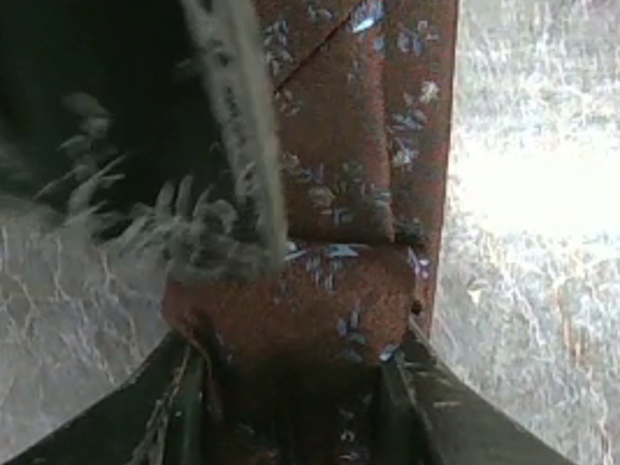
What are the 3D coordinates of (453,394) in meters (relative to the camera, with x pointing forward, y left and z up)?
(0.104, -0.016, -0.018)

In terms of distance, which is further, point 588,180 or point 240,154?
point 588,180

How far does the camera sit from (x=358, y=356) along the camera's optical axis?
125mm

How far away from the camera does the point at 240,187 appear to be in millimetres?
86

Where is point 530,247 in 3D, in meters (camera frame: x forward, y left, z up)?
(0.156, -0.038, -0.003)

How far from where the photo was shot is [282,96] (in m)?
0.131

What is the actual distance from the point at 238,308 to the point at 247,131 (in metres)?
0.050

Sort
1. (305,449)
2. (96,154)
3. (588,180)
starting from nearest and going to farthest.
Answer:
(96,154)
(305,449)
(588,180)

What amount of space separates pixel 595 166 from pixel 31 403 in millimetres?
109

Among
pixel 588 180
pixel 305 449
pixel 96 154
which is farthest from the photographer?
pixel 588 180

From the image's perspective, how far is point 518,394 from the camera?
0.542ft

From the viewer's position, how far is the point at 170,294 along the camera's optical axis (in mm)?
130

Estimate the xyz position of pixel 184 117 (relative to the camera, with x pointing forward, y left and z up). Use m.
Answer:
(0.077, 0.011, 0.010)

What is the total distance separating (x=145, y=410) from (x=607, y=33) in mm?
94

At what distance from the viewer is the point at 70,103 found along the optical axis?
74mm

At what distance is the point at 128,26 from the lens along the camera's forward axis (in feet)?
0.224

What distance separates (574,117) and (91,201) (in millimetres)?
91

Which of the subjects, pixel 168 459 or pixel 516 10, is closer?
pixel 168 459

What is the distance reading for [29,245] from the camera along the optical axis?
0.517 ft

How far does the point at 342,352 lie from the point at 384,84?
1.59 inches

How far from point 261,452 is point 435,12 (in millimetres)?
69

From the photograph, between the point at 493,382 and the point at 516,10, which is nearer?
the point at 516,10

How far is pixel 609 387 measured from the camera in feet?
0.539
